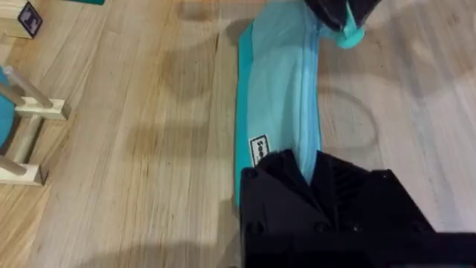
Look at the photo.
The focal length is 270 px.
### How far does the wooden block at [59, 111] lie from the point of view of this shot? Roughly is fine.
26 centimeters

